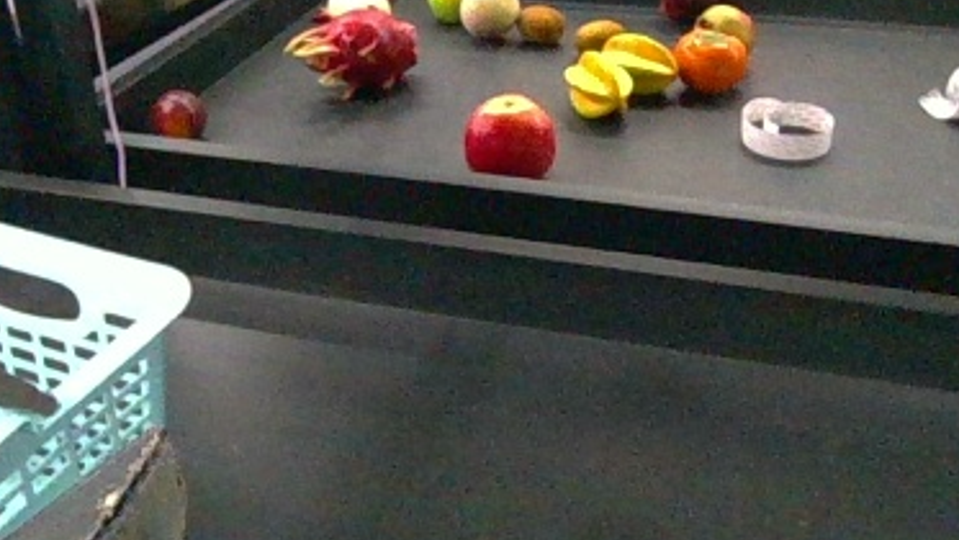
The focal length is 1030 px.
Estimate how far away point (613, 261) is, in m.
0.798
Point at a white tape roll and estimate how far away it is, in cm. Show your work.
Location: (788, 129)
Opposite edges: (742, 127), (831, 138)
Size in pixels = sqrt((831 - 742)^2 + (138 - 127)^2) = 90 px
True size ≈ 9.4 cm
Distance = focal length * true size / size in pixels = 1030 * 9.4 / 90 = 107.6 cm
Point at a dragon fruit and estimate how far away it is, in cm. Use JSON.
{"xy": [356, 50], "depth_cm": 119.8}
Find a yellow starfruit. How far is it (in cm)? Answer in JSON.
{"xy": [610, 78], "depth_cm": 116.9}
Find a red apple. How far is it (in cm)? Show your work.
Location: (512, 135)
Opposite edges: (464, 136), (556, 136)
Size in pixels = 556 - 464 = 92 px
True size ≈ 9.3 cm
Distance = focal length * true size / size in pixels = 1030 * 9.3 / 92 = 104.1 cm
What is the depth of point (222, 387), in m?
0.770
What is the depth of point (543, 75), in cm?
127.4
